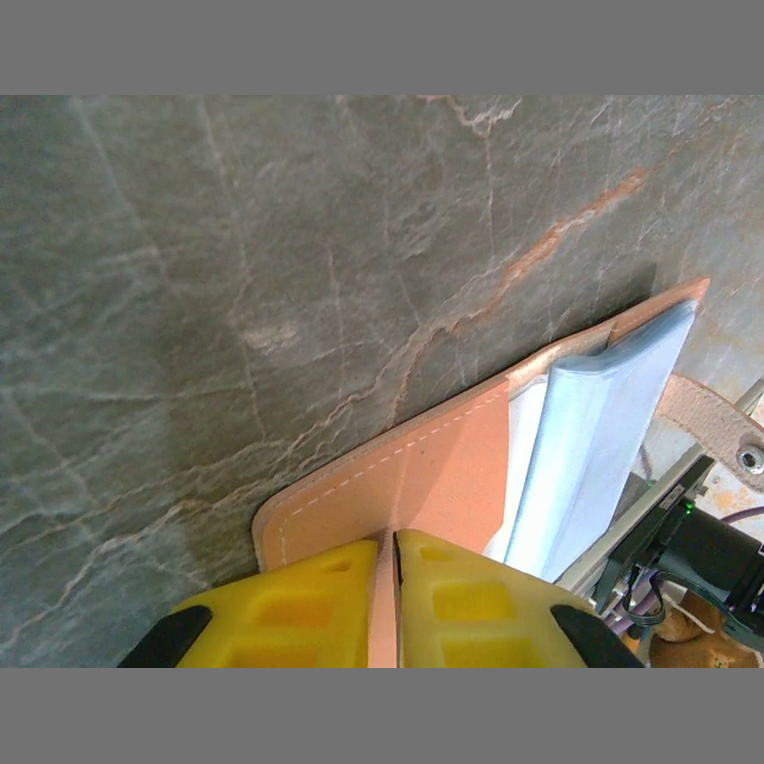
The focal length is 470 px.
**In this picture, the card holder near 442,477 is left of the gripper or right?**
right

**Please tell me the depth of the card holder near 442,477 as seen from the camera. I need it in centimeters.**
9.9

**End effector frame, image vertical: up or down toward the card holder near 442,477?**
up

